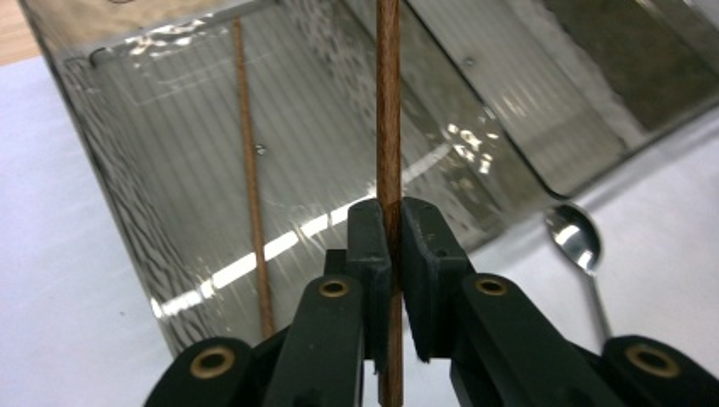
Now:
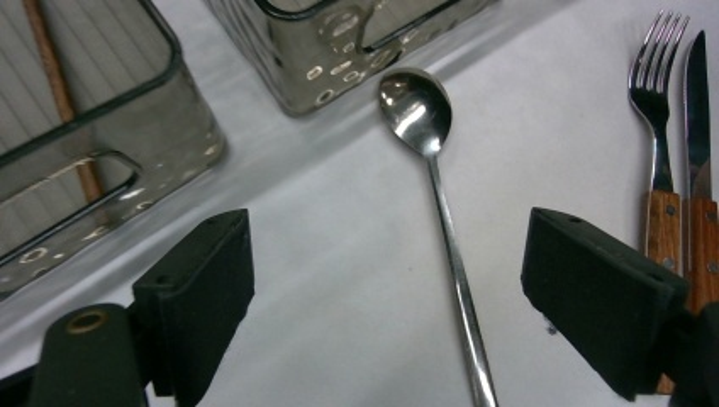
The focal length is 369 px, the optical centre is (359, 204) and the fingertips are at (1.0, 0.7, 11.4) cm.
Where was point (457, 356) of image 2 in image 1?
out of view
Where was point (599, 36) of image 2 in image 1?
[700, 186]
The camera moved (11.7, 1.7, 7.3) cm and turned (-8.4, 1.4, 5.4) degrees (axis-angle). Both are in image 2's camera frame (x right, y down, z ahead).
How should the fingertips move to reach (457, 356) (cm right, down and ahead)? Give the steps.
Match in image 1: out of view, so can't triangulate
Estimated depth ≈ 17.1 cm
Right of the camera = (x - centre x) · depth / focal length = (457 - 359) · 17.1 / 369 = 4.5 cm
Down from the camera = (y - centre y) · depth / focal length = (356 - 204) · 17.1 / 369 = 7.0 cm
From the fingertips = (right, down, depth) - fingertips = (4.5, 7.0, 17.1) - (1.0, 0.7, 11.4) = (3.5, 6.3, 5.7) cm
Is that point where the fingertips would close? no
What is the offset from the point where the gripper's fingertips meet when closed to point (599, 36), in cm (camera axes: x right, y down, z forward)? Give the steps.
Match in image 1: (700, 186)
Lens distortion: small
With the camera's turn undone = (700, 186) rotated by (8.4, -1.4, -5.4) degrees = (686, 100)
Shift in x = 686 - 599 = 87 px
Pixels from centre = 686 - 359 = 327 px
Depth = (focal length · move right - pixels from centre · move ahead) / shift = (369 · 11.7 - 327 · 7.3) / 87 = (4317.3 - 2387.1) / 87 = 1930.2 / 87 = 22.2 cm
Right of the camera ≈ 14.6 cm
Down from the camera ≈ -10.2 cm
From the fingertips = (right, down, depth) - fingertips = (14.6, -10.2, 22.2) - (1.0, 0.7, 11.4) = (13.6, -10.9, 10.8) cm
Is that point where the fingertips would close? no
